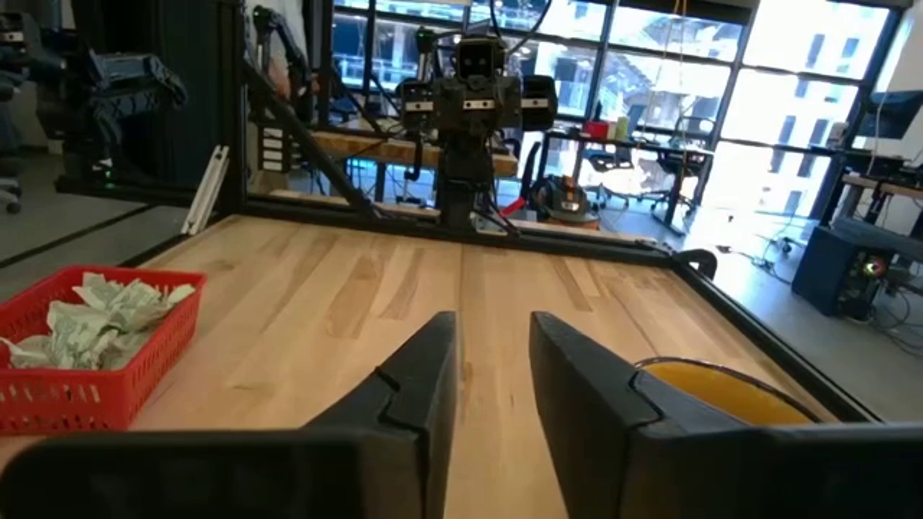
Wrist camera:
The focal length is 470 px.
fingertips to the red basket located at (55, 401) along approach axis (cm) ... 13
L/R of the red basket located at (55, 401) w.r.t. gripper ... left
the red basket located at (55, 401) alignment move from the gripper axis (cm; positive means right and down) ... [-25, 12]
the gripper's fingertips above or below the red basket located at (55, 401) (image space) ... above
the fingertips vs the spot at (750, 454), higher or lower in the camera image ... higher
